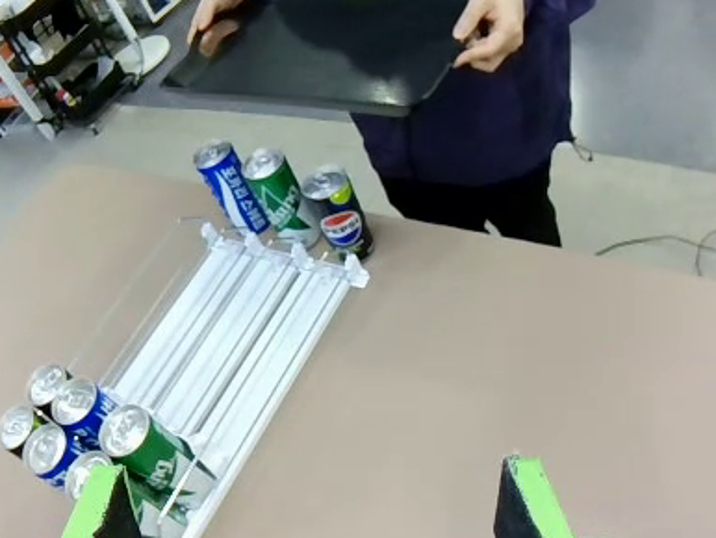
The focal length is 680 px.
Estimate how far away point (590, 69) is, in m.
2.243
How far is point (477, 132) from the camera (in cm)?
89.0
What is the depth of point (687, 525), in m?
0.479
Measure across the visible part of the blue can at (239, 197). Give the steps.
Physical size: about 13.4 cm
Edge pixels: (206, 143), (260, 232)
Size in pixels = sqrt((260 - 206)^2 + (232 - 143)^2) = 104 px
